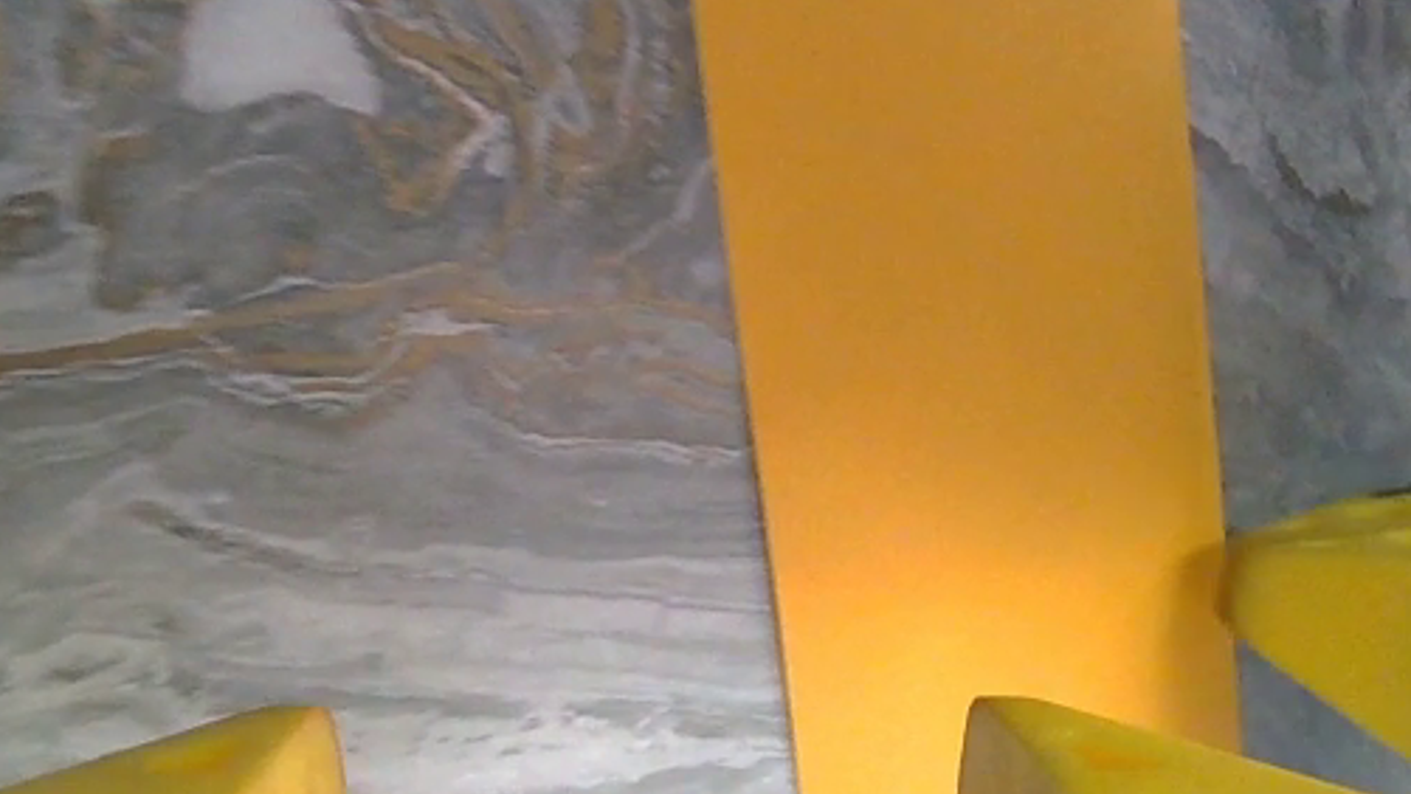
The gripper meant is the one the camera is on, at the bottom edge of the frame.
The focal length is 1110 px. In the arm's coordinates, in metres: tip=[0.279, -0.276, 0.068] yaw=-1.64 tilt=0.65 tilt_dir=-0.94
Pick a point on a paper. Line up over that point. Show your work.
Paper: pixel (970, 375)
Spot straight below the gripper: (434, 611)
Error right in the picture ≈ 0.088 m
Error up in the picture ≈ 0.026 m
Picture right, in the arm's axes = (cos(yaw), sin(yaw)) = (cos(-1.64), sin(-1.64)) = (-0.069, -0.998)
Picture up, in the arm's axes = (-sin(yaw), cos(yaw)) = (0.998, -0.069)
Move = error right × picture right + error up × picture up = 0.088 × (-0.069, -0.998) + 0.026 × (0.998, -0.069) = (0.020, -0.090) m
Target = tip + move = (0.279, -0.276) + (0.020, -0.090) = (0.299, -0.366) m
Distance to move = √(0.020² + (-0.090)²) = 0.092 m
Already lined up (within 0.02 m)? 0.092 ≥ 0.02, so no
